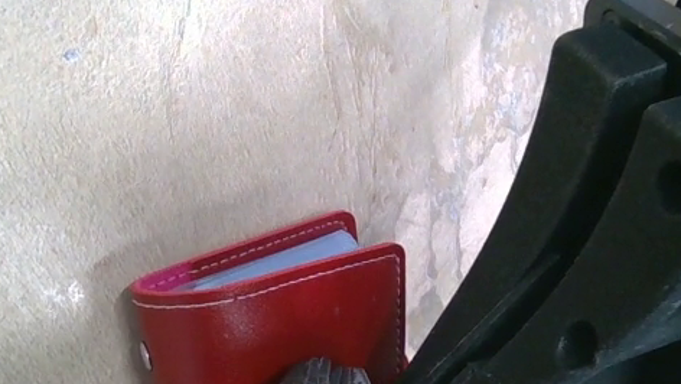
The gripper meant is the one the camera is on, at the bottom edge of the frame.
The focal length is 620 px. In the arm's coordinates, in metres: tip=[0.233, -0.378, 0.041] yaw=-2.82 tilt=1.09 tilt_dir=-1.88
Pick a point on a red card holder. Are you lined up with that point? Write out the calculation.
Red card holder: pixel (228, 335)
Going straight down, the gripper lands at: (331, 376)
Error right in the image: about -0.025 m
Error up in the image: about 0.011 m
Image right, in the arm's axes = (cos(yaw), sin(yaw)) = (cos(-2.82), sin(-2.82)) = (-0.949, -0.316)
Image up, in the arm's axes = (-sin(yaw), cos(yaw)) = (0.316, -0.949)
Move = error right * image right + error up * image up = -0.025 * (-0.949, -0.316) + 0.011 * (0.316, -0.949) = (0.027, -0.003) m
Goal = tip + move = (0.233, -0.378) + (0.027, -0.003) = (0.260, -0.381) m
Distance to move = sqrt(0.027^2 + (-0.003)^2) = 0.027 m
Lined up (within 0.02 m)? 0.027 >= 0.02, so no
